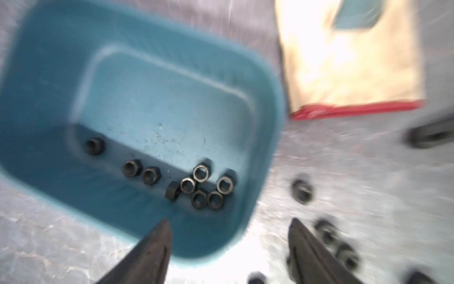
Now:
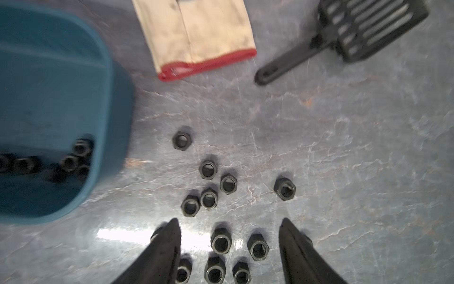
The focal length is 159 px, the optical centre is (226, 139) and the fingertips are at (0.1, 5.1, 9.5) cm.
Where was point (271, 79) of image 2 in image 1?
[436, 144]
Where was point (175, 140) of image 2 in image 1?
[297, 189]
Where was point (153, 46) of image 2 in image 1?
[294, 82]
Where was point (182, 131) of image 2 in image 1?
[303, 179]
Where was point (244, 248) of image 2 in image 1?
out of view
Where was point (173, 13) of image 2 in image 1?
[323, 47]
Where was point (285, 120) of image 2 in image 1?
[439, 199]
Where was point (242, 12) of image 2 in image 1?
[406, 56]
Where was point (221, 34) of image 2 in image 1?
[375, 79]
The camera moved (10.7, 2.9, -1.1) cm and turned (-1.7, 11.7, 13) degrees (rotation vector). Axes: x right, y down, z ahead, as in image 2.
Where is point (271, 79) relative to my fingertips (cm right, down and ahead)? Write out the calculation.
Same point in image 1: (436, 144)
Lens distortion: small
With the camera's turn undone = (436, 144) rotated by (1.7, -11.7, -13) degrees = (362, 104)
Parallax in x = 362 - 271 = 91 px
Pixels from centre = 362 - 226 = 136 px
Depth = (focal length * move right - pixels from centre * move ahead) / parallax = (159 * 10.7 - 136 * (-1.1)) / 91 = (1701.3 - (-149.6)) / 91 = 1850.9 / 91 = 20.3 cm
Right of the camera ~ 5.7 cm
Down from the camera ~ -7.1 cm
From the fingertips = (right, down, depth) - fingertips = (5.7, -7.1, 20.3) - (0.1, 5.1, 9.5) = (5.6, -12.2, 10.8) cm
Between the fingers? no
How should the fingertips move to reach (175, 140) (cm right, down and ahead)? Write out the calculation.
Same point in image 1: (297, 189)
Lens distortion: small
With the camera's turn undone = (297, 189) rotated by (1.7, -11.7, -13) degrees = (269, 168)
Parallax in x = 269 - 175 = 94 px
Pixels from centre = 269 - 226 = 43 px
Depth = (focal length * move right - pixels from centre * move ahead) / parallax = (159 * 10.7 - 43 * (-1.1)) / 94 = (1701.3 - (-47.3)) / 94 = 1748.6 / 94 = 18.6 cm
Right of the camera = (x - centre x) * depth / focal length = (175 - 226) * 18.6 / 159 = -6.0 cm
Down from the camera = (y - centre y) * depth / focal length = (140 - 139) * 18.6 / 159 = 0.1 cm
From the fingertips = (right, down, depth) - fingertips = (-6.0, 0.1, 18.6) - (0.1, 5.1, 9.5) = (-6.1, -5.0, 9.1) cm
Between the fingers? no
